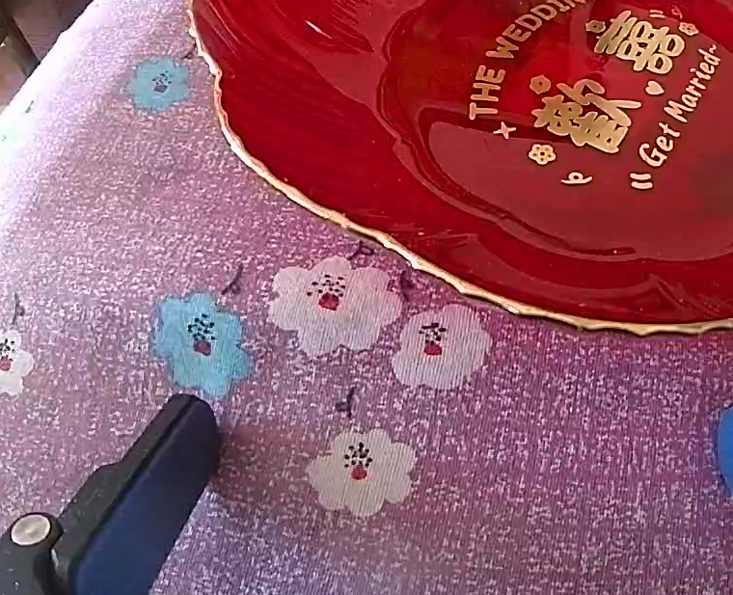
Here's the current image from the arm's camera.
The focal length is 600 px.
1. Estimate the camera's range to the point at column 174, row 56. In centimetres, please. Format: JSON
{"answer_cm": 16.9}
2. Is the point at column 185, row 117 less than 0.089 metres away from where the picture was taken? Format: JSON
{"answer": false}
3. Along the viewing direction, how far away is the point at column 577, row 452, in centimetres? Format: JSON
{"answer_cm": 10.7}
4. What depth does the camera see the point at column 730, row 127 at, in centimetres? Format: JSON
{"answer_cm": 13.5}
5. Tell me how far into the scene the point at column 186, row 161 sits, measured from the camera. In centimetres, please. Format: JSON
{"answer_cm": 14.9}
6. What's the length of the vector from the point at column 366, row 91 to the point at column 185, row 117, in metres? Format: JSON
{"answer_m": 0.052}
